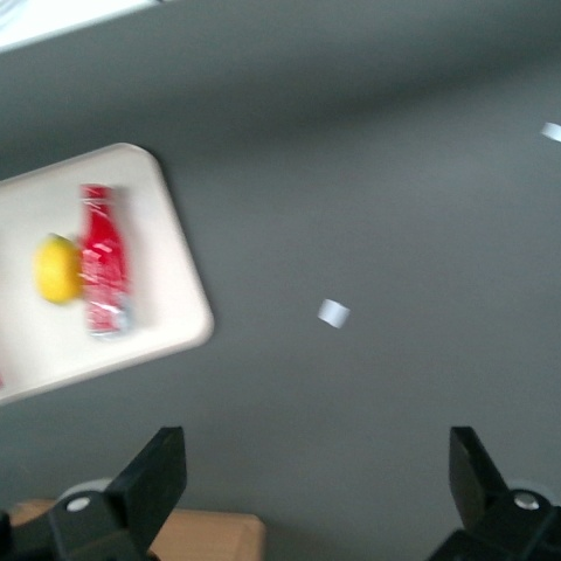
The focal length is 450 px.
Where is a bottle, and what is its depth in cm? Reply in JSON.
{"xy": [103, 246], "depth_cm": 54.8}
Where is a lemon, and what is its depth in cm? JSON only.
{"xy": [59, 256], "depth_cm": 54.1}
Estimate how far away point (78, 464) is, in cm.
61.0
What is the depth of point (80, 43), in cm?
53.9
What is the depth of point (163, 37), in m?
0.541
